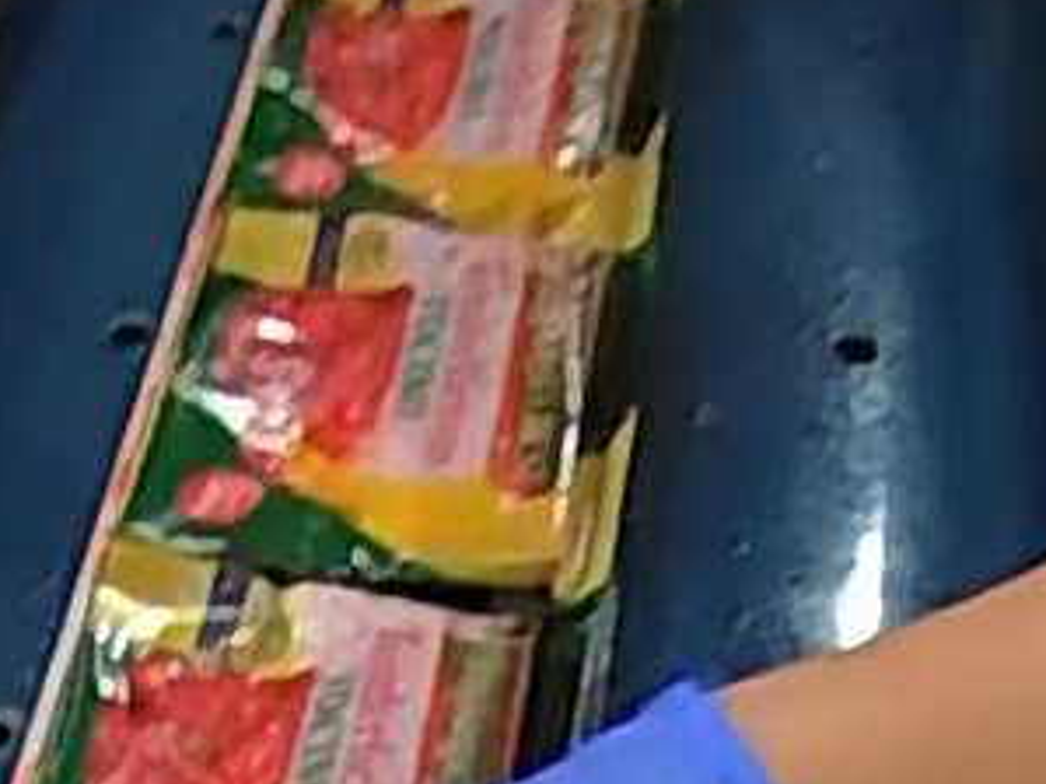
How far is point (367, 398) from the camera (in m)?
0.682
